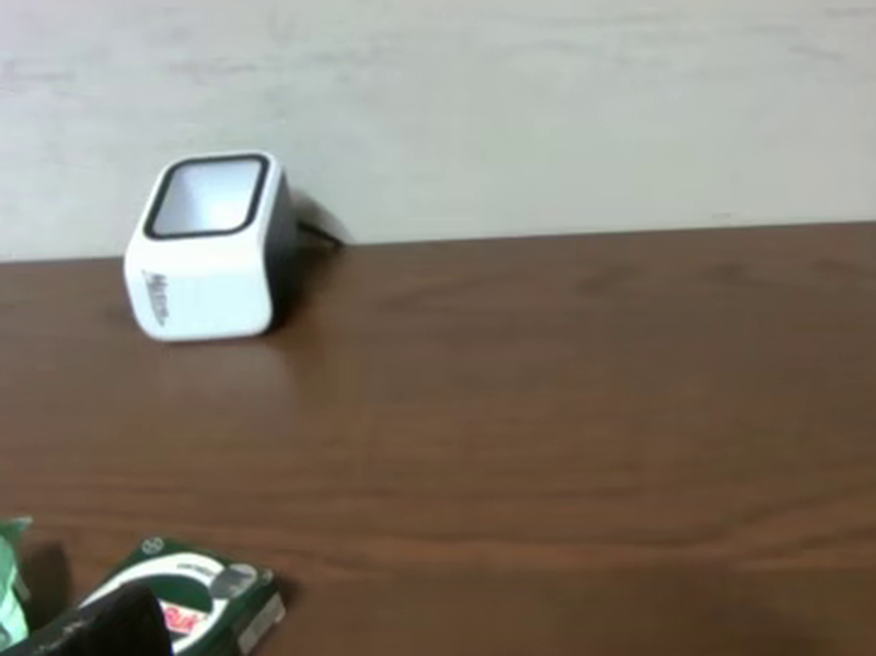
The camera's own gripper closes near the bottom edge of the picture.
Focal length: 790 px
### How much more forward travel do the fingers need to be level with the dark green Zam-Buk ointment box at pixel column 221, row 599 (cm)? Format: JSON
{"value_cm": 15.0}

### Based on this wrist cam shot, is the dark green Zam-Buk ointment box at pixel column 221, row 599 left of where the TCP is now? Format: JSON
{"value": true}

